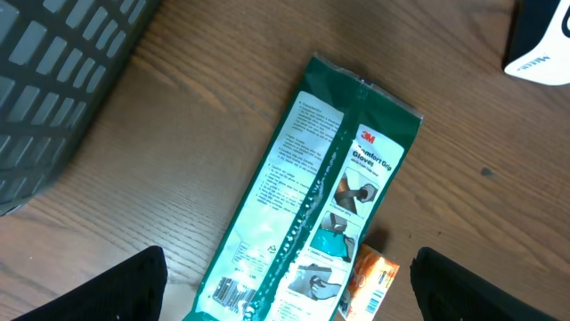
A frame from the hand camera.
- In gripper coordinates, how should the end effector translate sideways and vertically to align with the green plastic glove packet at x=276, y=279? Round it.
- 0.01 m to the left, 0.15 m down
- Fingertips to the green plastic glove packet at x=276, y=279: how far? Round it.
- 0.20 m
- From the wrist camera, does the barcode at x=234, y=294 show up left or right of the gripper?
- left
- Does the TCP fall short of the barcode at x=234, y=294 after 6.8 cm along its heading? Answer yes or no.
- yes
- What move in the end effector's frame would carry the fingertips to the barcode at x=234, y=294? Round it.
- 0.05 m to the left, 0.17 m down, 0.12 m forward
